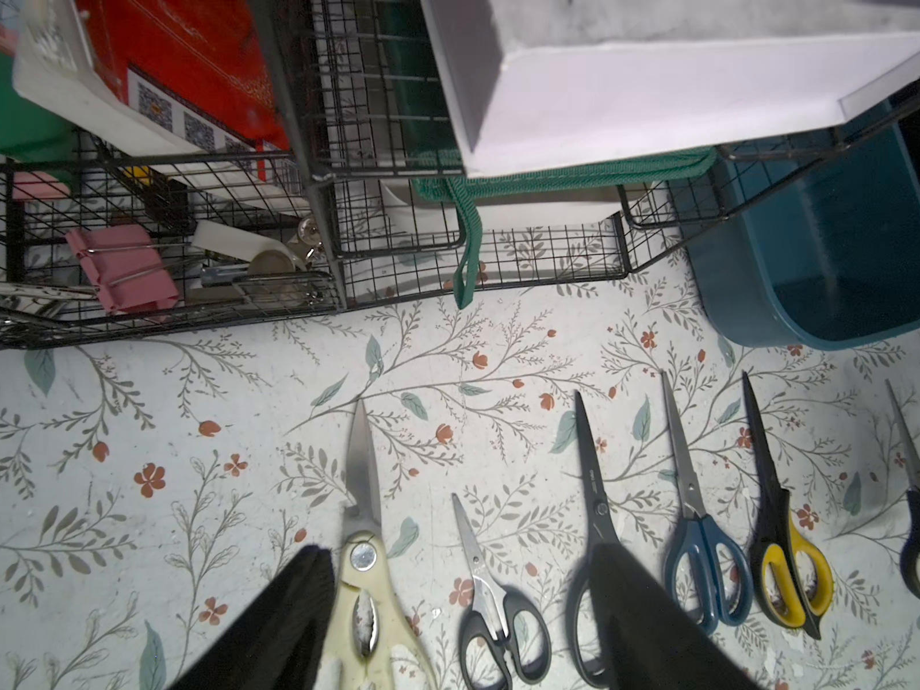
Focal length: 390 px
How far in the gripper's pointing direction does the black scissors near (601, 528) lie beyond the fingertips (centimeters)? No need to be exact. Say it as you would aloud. Twelve centimetres
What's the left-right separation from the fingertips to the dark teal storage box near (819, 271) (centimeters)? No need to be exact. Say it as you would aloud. Thirty-one centimetres to the right
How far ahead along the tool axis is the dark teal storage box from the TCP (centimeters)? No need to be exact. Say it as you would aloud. Twenty-six centimetres
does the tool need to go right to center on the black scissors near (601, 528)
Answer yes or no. Yes
